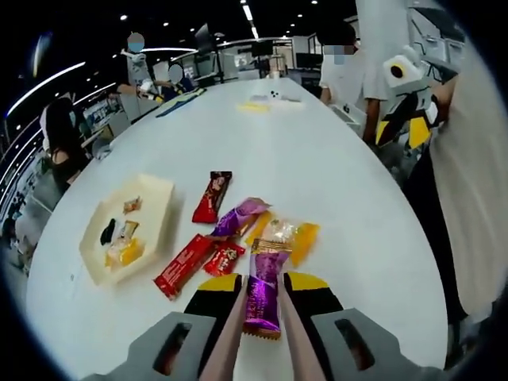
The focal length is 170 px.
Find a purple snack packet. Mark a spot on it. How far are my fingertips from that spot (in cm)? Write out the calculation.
Where the fingertips would meet: at (255, 260), depth ≈ 12.4 cm
Purple snack packet: at (236, 221), depth ≈ 18.9 cm
Ahead = object depth - fingertip depth = 18.9 - 12.4 = 6.5 cm
Right of the fingertips ≈ -2.2 cm
Down from the fingertips ≈ -2.0 cm
Distance = sqrt(ahead^2 + right^2 + down^2) = sqrt(6.5^2 + (-2.2)^2 + (-2.0)^2) = 7.1 cm
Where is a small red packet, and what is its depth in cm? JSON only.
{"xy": [207, 210], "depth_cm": 21.5}
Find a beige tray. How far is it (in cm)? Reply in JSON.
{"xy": [155, 190], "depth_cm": 24.9}
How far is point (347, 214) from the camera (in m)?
0.198
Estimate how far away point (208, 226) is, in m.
0.208
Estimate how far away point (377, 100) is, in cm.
58.4
